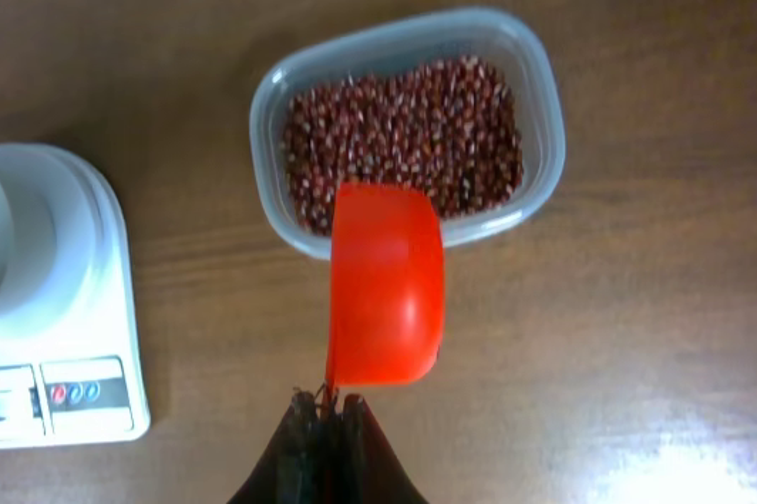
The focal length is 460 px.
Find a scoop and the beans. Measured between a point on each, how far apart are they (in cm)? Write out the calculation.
Scoop: at (386, 289), depth ≈ 9.4 cm
Beans: at (404, 127), depth ≈ 26.7 cm
Offset in the image plane ≈ 8.3 cm
Depth offset = 26.7 − 9.4 = 17.3 cm
Straight-line distance = √(offset in the image plane² + depth offset²) = √(8.3² + 17.3²) = 19.2 cm
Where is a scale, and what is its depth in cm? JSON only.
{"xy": [54, 346], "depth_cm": 33.2}
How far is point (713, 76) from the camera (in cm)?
28.2
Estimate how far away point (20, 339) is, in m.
0.334
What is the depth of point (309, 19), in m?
0.332
